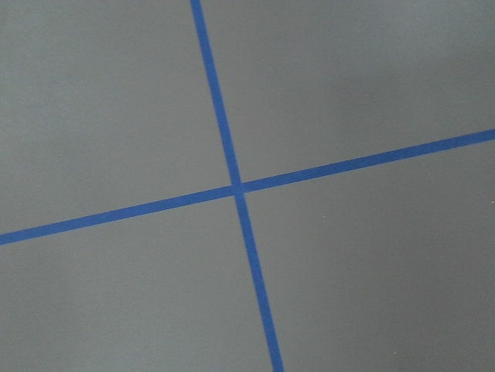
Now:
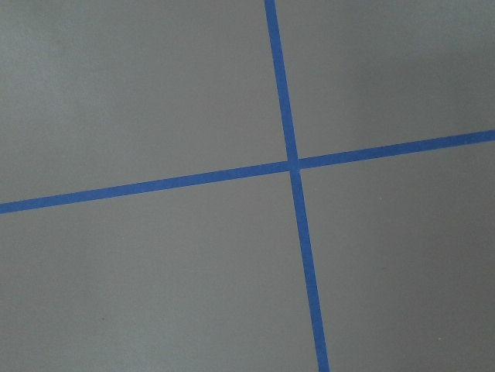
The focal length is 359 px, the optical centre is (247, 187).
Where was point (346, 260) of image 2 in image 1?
[295, 279]
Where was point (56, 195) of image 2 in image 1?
[2, 235]
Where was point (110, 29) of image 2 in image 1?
[48, 66]
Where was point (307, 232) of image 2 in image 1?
[255, 255]
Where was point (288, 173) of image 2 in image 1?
[232, 197]
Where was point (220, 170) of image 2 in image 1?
[166, 199]
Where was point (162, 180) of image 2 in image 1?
[108, 213]
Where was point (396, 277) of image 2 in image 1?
[344, 293]
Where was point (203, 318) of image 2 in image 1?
[158, 349]
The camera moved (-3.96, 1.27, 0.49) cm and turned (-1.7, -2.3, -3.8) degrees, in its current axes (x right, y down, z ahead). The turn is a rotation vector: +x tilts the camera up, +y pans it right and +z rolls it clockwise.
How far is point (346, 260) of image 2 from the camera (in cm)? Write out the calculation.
Match in image 1: (295, 279)
Lens distortion: small
With the camera's turn undone = (295, 279) rotated by (1.7, 2.3, 3.8) degrees = (303, 272)
Disparity in x = 303 - 346 = -43 px
Pixels from centre = 303 - 247 = 56 px
Depth = (focal length * move right - pixels from centre * move ahead) / disparity = (359 * (-3.96) - 56 * 0.49) / (-43) = (-1421.64 - 27.44) / (-43) = -1449.08 / (-43) = 33.7 cm
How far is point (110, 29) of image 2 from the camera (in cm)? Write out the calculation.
Match in image 1: (48, 66)
Lens distortion: small
With the camera's turn undone = (48, 66) rotated by (1.7, 2.3, 3.8) degrees = (73, 44)
Disparity in x = 73 - 110 = -37 px
Pixels from centre = 73 - 247 = -174 px
Depth = (focal length * move right - pixels from centre * move ahead) / disparity = (359 * (-3.96) - (-174) * 0.49) / (-37) = (-1421.64 - (-85.26)) / (-37) = -1336.38 / (-37) = 36.1 cm
